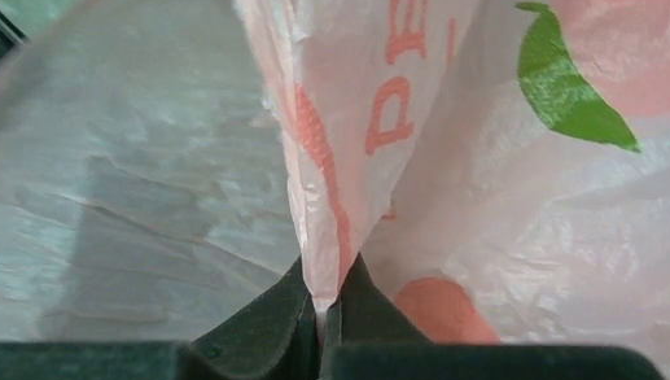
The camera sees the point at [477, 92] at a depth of 20.0 cm.
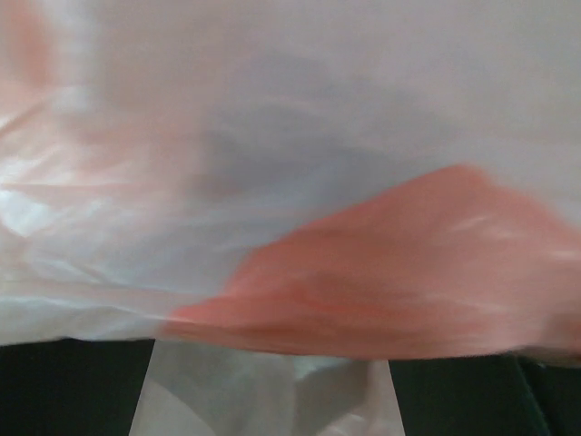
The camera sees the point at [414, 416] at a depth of 10.3 cm.
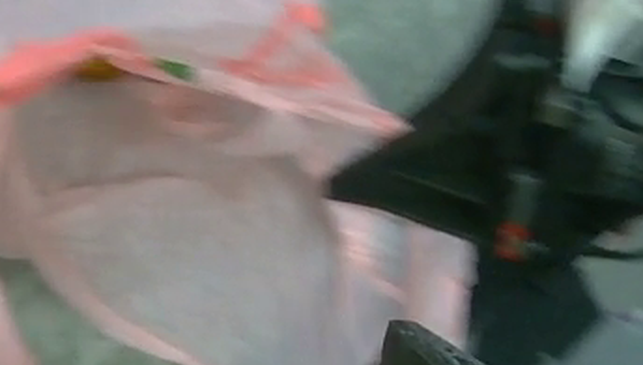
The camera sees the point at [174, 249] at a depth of 38.8 cm.
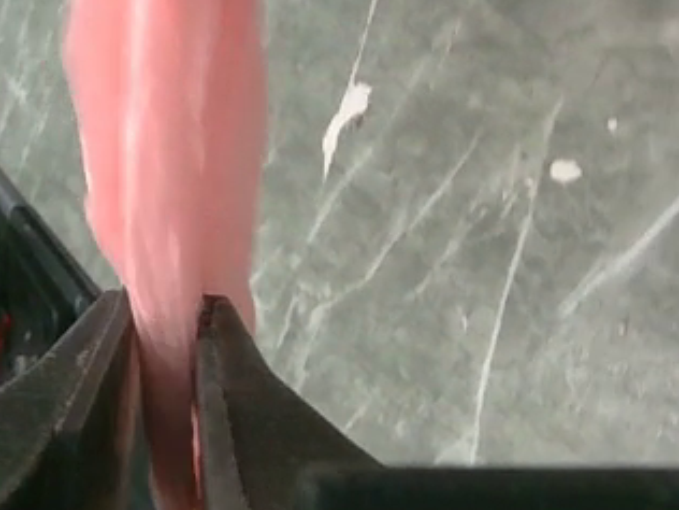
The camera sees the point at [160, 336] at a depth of 12.3 cm.
